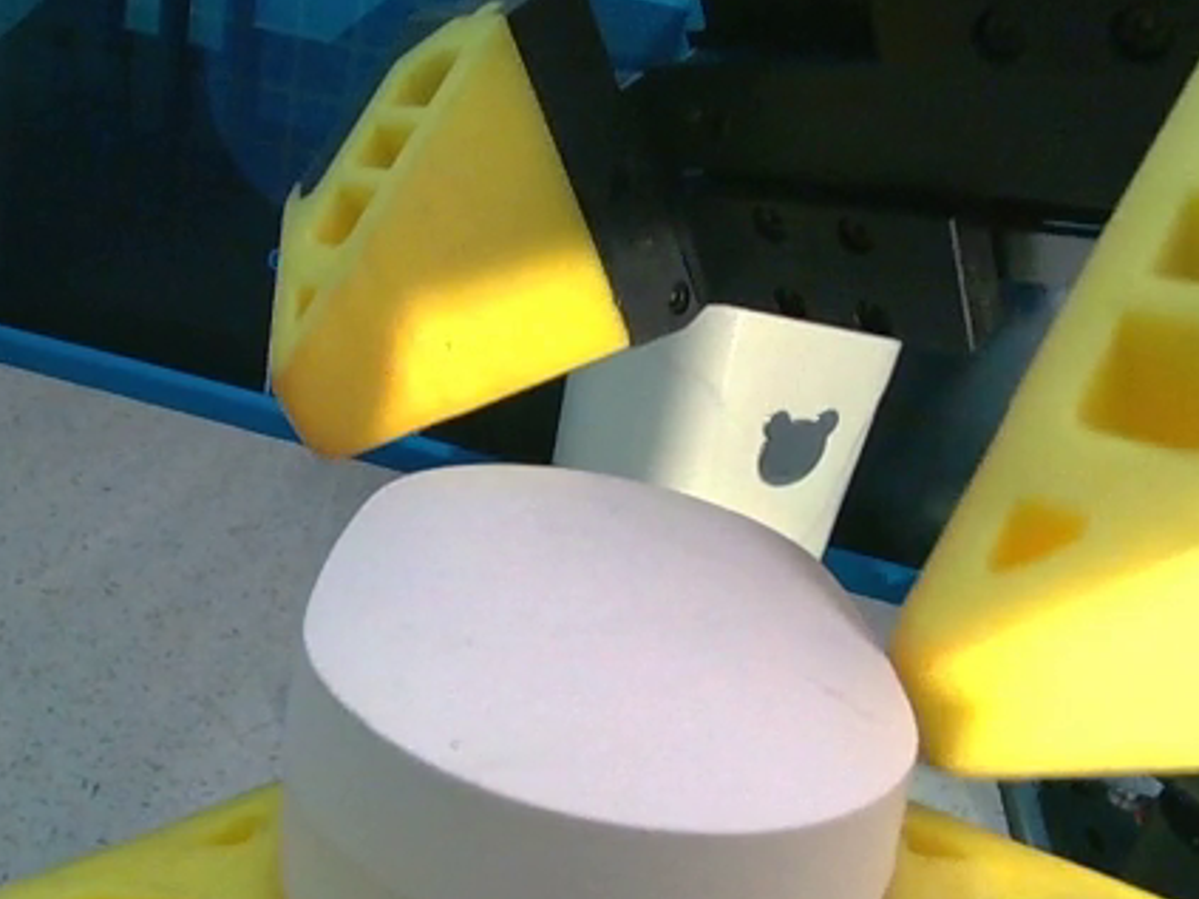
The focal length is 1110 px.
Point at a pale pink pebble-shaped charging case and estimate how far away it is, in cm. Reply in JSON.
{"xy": [602, 747], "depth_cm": 5.8}
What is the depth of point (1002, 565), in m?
0.076
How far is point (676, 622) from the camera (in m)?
0.073
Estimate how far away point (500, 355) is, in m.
0.163
